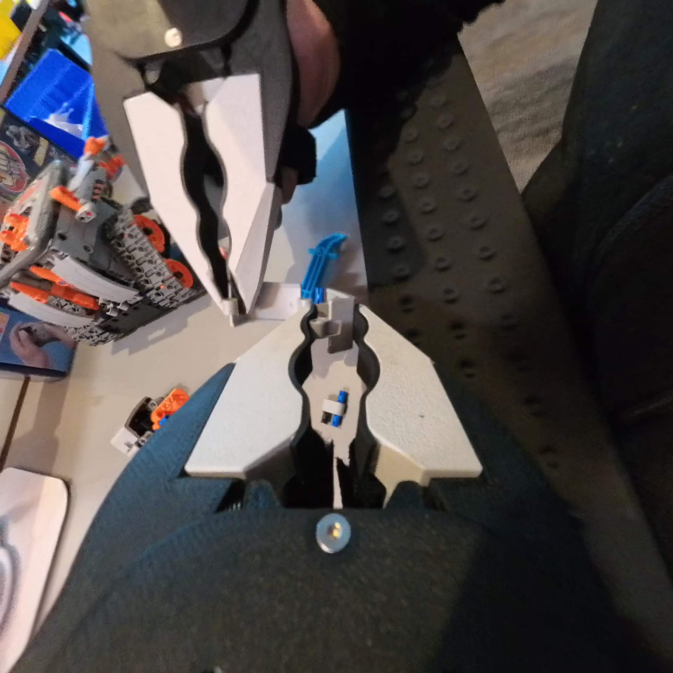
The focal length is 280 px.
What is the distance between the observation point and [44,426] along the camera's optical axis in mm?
341

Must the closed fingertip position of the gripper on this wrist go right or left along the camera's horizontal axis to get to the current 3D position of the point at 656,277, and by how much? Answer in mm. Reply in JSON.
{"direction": "right", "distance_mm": 106}

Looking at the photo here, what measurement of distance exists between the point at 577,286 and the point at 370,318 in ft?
0.35

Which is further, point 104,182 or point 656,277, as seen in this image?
point 104,182

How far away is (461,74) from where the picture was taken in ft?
0.67

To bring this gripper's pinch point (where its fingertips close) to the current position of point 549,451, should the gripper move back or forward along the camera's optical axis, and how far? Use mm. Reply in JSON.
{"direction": "back", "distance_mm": 27}

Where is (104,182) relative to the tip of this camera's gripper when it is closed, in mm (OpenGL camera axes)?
(-194, 113, -84)

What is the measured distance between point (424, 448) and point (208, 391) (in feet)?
0.20

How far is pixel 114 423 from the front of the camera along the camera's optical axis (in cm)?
28.8

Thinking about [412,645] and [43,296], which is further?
[43,296]

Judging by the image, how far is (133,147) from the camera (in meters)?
0.13

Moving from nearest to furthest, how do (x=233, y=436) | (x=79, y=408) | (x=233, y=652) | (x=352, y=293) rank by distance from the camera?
(x=233, y=652)
(x=233, y=436)
(x=352, y=293)
(x=79, y=408)

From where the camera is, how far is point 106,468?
0.897 feet

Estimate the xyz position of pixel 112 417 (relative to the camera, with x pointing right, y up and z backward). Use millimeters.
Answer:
(-232, -84, -292)

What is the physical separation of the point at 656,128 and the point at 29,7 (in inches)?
120.58

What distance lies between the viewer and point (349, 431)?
18.5 centimetres

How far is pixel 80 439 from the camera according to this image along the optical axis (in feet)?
1.00

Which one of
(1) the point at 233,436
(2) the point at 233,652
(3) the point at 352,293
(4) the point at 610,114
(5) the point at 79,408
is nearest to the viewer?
(2) the point at 233,652

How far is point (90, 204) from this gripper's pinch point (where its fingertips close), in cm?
21.8

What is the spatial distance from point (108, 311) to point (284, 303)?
225 millimetres

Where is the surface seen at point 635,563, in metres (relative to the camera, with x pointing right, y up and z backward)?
(0.112, -0.085, -0.106)

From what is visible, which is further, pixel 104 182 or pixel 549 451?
pixel 104 182

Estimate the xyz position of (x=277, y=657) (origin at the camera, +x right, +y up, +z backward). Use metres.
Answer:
(-0.008, -0.042, -0.037)

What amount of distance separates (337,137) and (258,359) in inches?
10.37

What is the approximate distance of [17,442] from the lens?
35.7cm

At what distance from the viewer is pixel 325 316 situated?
126 mm

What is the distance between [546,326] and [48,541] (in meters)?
0.45
